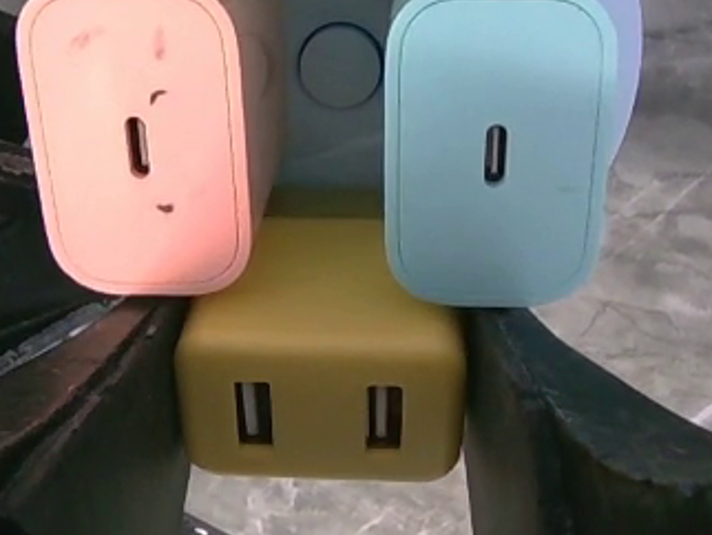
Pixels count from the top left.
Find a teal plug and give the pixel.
(500, 147)
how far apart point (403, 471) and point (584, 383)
3.9 centimeters
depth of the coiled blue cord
I don't see any coiled blue cord in this image.
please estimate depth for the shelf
This image doesn't seem to have a shelf in it.
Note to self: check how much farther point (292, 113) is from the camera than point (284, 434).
2.7 centimeters
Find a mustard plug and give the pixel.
(321, 345)
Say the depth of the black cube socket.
I'd need a view that shows the black cube socket, and this one doesn't.
